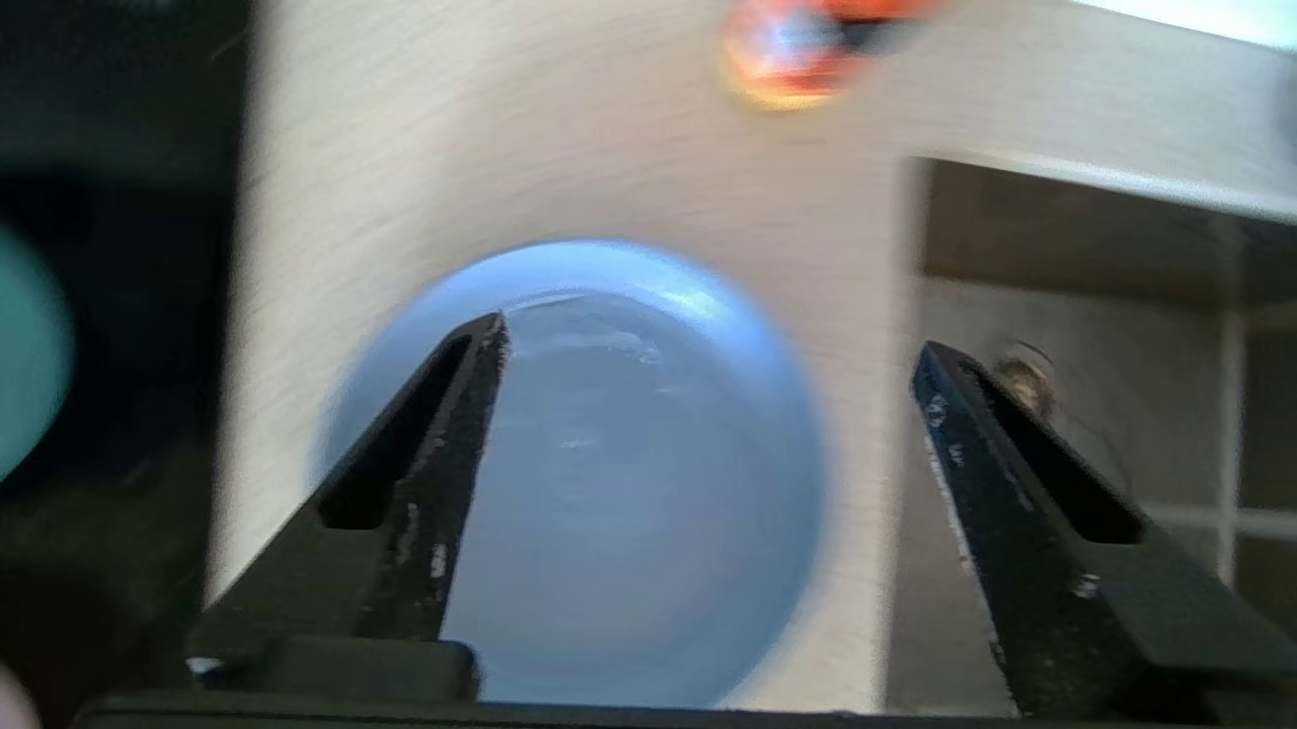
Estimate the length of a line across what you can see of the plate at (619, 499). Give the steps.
Actual span ≈ 20.2 cm
Edges: (462, 269), (743, 679)
Span in pixels = √((743 − 462)² + (679 − 269)²) = 497 px
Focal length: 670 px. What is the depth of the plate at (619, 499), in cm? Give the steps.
Depth = focal length × actual span / span in pixels = 670 × 20.2 / 497 = 27.2 cm
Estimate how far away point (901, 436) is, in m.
0.324
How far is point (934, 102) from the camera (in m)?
0.341
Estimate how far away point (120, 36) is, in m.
0.251
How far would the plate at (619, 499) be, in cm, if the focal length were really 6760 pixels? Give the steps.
Depth = focal length × actual span / span in pixels = 6760 × 20.2 / 497 = 274.8 cm
